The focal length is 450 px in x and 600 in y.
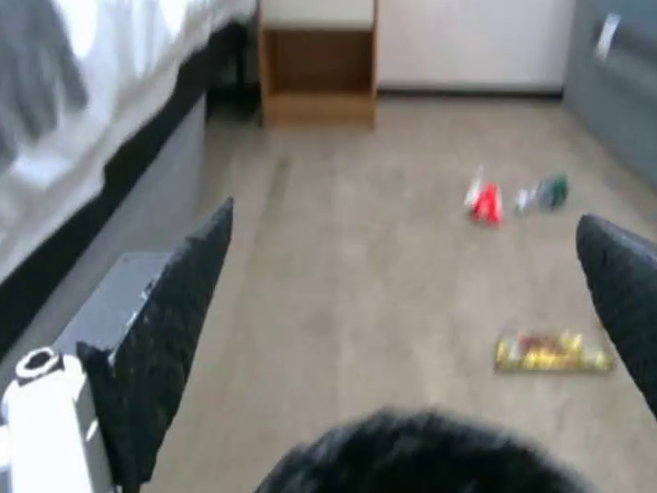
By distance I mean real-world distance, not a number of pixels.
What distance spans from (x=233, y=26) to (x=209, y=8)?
494mm

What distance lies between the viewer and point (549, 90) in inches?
72.45

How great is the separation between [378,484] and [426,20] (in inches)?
66.98

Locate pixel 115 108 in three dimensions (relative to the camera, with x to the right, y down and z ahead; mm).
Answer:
(-289, -141, 637)

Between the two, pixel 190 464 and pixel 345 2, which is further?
pixel 345 2

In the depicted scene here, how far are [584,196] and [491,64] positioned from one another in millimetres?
755

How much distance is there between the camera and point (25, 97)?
17.83 inches

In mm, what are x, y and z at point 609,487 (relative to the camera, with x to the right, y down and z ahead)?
(385, 248, 588)

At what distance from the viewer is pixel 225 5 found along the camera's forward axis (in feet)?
4.018

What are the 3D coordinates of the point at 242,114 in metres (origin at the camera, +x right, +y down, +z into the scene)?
(-0.323, -0.376, 1.738)

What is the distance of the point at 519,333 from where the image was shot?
81.4cm

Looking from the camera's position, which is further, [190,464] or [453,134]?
[453,134]

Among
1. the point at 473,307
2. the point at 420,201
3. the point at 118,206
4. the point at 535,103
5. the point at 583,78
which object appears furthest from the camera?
the point at 535,103

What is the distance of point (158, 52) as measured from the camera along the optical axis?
72.5 cm

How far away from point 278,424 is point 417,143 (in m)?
1.007

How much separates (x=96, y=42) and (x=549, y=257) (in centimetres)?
92.0

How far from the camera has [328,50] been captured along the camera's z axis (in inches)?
70.64

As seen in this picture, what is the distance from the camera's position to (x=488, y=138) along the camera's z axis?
1.545m

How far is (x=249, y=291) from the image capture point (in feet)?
3.063

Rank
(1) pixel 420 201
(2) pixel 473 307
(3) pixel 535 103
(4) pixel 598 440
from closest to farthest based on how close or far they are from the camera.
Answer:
1. (4) pixel 598 440
2. (2) pixel 473 307
3. (1) pixel 420 201
4. (3) pixel 535 103

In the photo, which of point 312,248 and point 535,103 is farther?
point 535,103

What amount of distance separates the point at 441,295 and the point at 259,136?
0.890 metres

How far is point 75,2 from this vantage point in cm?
51.5
